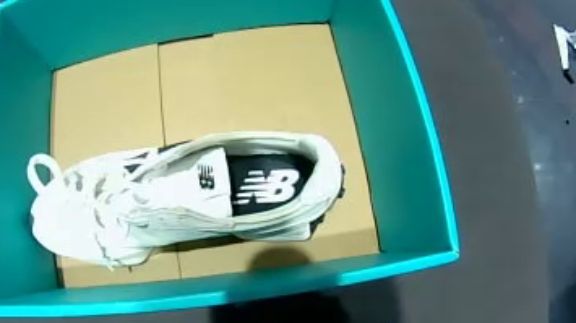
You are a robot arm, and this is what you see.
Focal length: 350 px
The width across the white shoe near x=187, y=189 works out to 3.0 inches.
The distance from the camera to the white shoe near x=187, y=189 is 9.9 inches.
